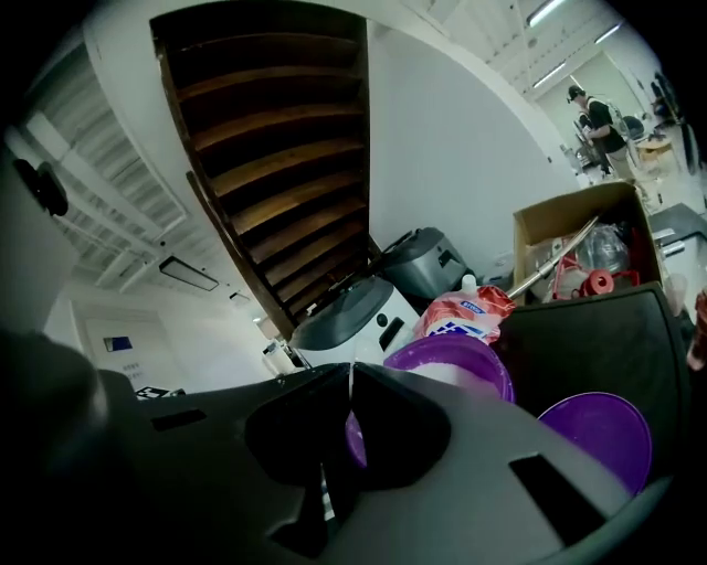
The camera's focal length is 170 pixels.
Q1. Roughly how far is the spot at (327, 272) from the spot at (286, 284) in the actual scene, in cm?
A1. They're about 46.4 cm apart.

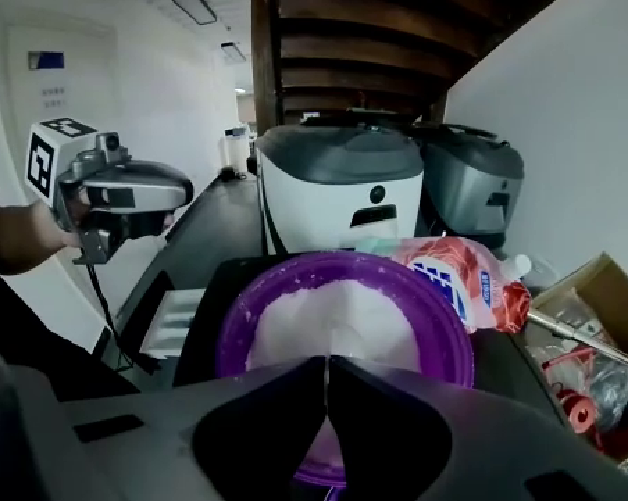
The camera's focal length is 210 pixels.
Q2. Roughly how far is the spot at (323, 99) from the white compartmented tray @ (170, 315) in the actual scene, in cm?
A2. They're about 177.8 cm apart.

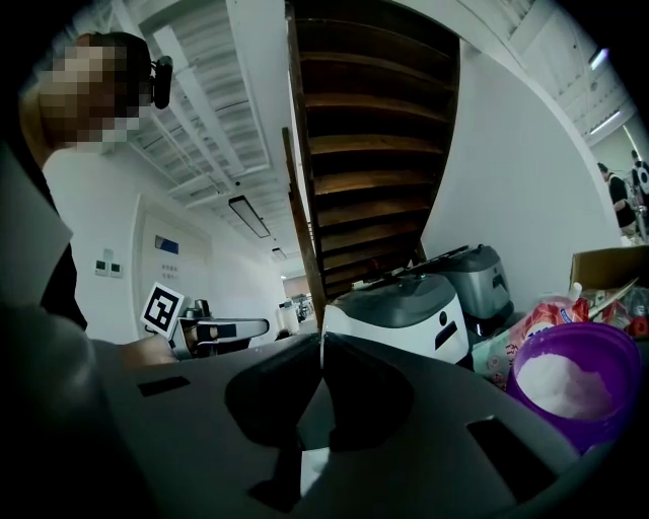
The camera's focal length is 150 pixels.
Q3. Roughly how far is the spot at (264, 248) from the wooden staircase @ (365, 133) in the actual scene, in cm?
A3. They're about 374.5 cm apart.

